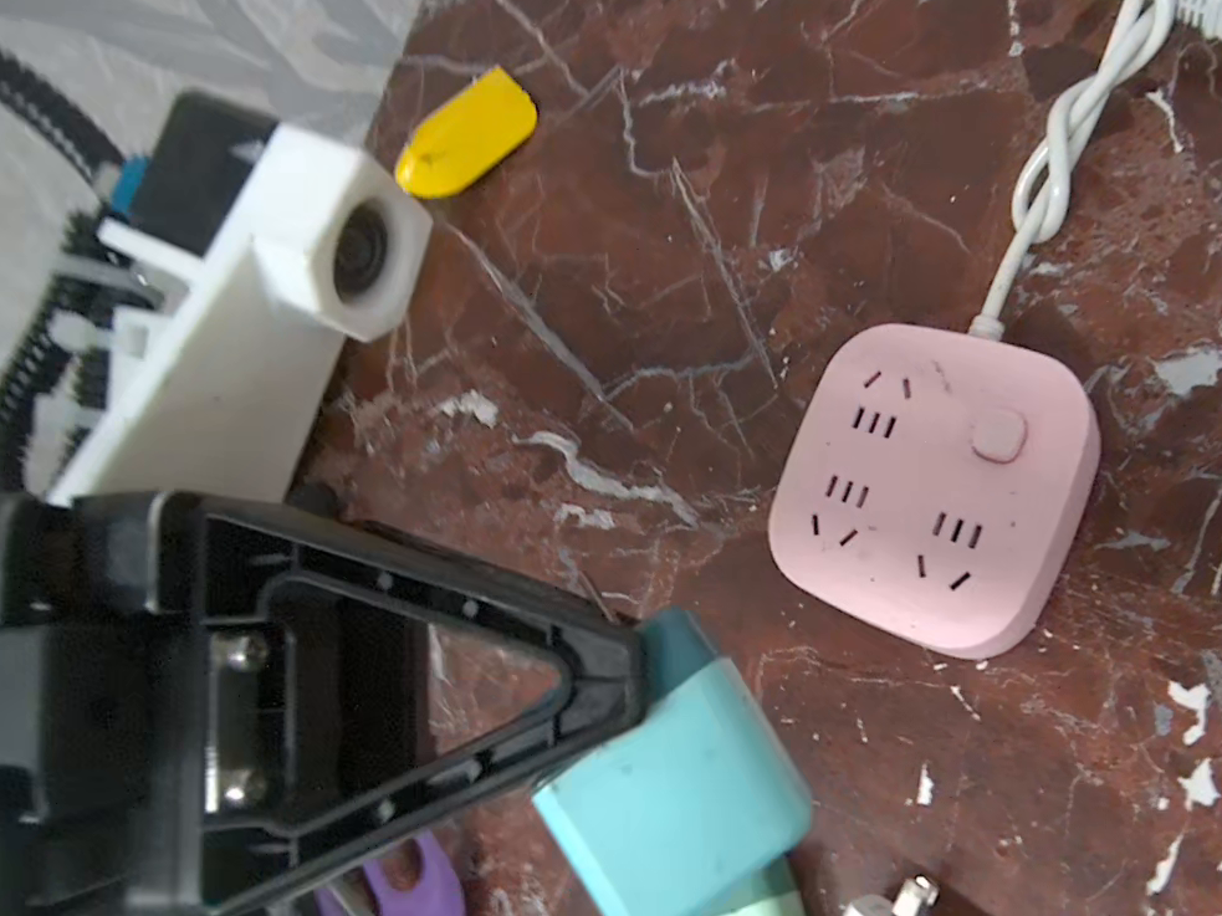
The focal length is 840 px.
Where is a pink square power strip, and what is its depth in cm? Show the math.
Pixel: (944, 450)
Edge pixels: (879, 626), (993, 340)
Size in the image = sqrt((993 - 879)^2 + (626 - 340)^2) = 308 px
Physical size ≈ 9.8 cm
Distance from the camera = focal length * physical size / size in the image = 840 * 9.8 / 308 = 26.7 cm
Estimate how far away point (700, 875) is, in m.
0.144
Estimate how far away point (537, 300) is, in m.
0.455
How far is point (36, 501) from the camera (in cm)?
13.1
